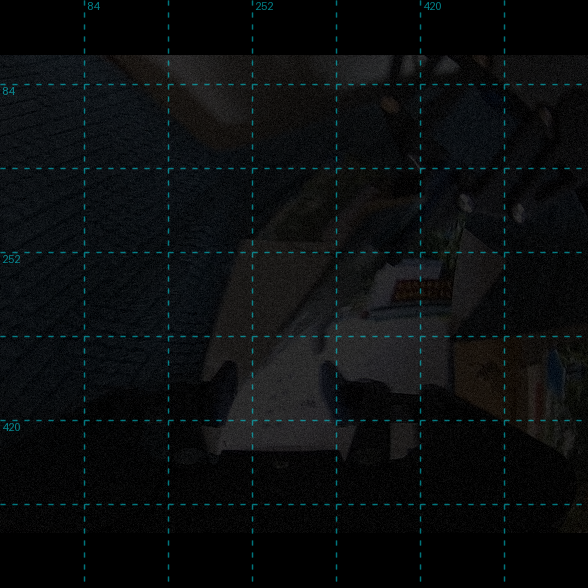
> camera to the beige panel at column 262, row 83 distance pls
32.2 cm
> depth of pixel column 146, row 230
21.7 cm
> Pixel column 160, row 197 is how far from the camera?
23.6 cm
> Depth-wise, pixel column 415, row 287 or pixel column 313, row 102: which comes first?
pixel column 415, row 287
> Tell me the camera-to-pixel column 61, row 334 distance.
13.5 cm
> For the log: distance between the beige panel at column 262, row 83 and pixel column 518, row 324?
38.8 cm
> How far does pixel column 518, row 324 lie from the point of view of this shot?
17.8 cm
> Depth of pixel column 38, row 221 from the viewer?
13.0 cm
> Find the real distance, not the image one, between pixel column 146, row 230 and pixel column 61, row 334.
11.2 cm
